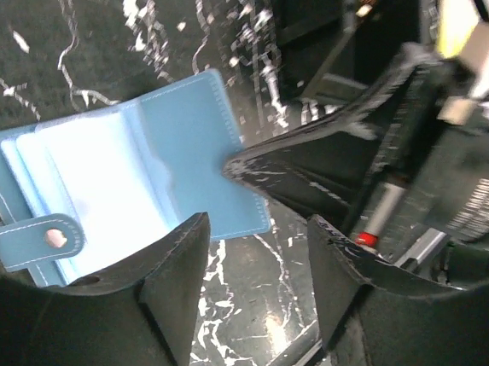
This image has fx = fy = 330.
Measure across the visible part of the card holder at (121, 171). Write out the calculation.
True size ≈ 13.2 cm
Edges: (2, 219), (240, 149)
Size in the image = √((240 - 2)² + (219 - 149)²) = 248 px
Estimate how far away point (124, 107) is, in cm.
20.1
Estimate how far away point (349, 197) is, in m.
0.18
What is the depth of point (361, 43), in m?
0.36
